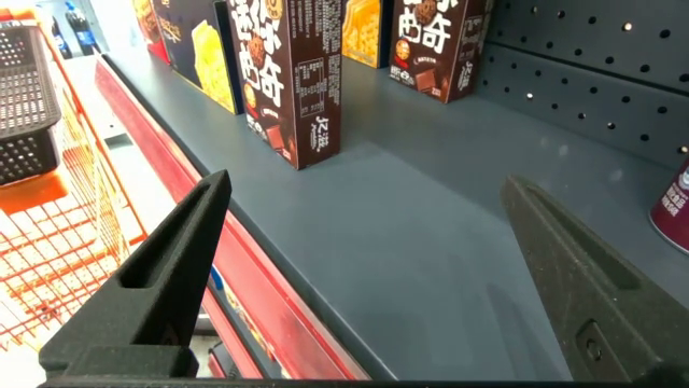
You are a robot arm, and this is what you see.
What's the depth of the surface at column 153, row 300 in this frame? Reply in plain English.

About 7.2 cm from the camera.

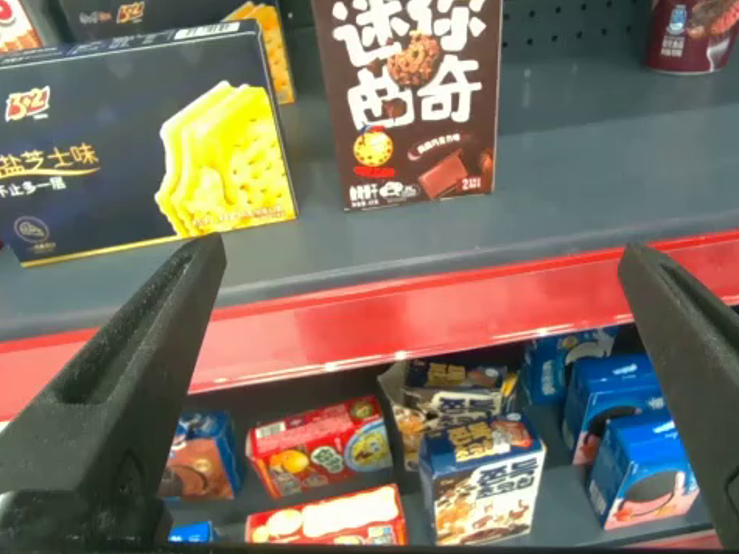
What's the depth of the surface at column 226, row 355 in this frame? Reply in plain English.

About 26.2 cm from the camera.

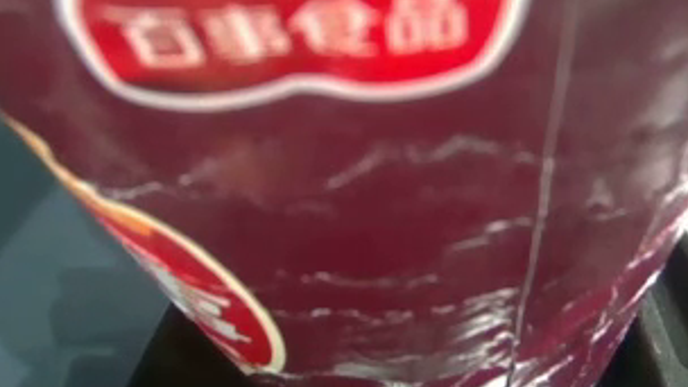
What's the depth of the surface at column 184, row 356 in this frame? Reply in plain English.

About 8.7 cm from the camera.

